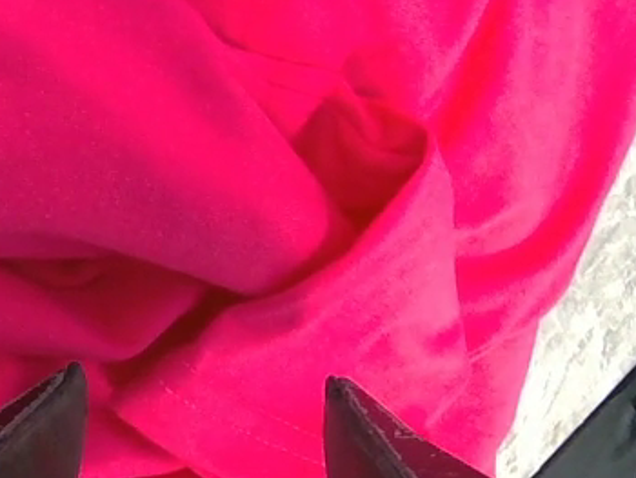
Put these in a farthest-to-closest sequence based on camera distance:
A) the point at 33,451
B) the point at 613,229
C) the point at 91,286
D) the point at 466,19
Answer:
the point at 613,229 → the point at 466,19 → the point at 91,286 → the point at 33,451

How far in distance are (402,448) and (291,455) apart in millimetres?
88

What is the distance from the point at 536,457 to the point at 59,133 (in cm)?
25.4

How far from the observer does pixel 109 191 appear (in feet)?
0.40

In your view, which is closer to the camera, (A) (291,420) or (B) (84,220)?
(B) (84,220)

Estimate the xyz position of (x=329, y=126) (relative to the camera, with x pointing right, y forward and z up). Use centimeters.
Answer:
(0.2, 17.7, 2.7)

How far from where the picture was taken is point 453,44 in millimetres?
184

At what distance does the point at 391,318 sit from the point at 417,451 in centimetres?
8.4

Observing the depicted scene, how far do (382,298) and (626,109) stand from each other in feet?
0.30

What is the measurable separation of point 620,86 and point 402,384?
0.332 ft

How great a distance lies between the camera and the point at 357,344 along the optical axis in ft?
0.60

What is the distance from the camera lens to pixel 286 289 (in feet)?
0.53

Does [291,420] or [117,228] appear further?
[291,420]

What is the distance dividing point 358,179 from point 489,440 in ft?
0.40

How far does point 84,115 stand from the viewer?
0.381ft

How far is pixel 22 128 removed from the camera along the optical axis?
0.11 m

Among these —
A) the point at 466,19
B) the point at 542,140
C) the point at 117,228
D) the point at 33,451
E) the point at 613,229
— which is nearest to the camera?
the point at 33,451

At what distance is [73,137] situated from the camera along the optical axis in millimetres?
116

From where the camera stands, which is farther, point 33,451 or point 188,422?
point 188,422

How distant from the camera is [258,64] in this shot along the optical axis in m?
0.17

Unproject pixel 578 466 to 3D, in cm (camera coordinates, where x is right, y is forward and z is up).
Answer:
(11.4, 31.9, -10.0)

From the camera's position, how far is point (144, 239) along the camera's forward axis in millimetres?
130

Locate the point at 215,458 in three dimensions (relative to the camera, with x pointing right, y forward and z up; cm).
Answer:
(-2.5, 17.0, -5.4)
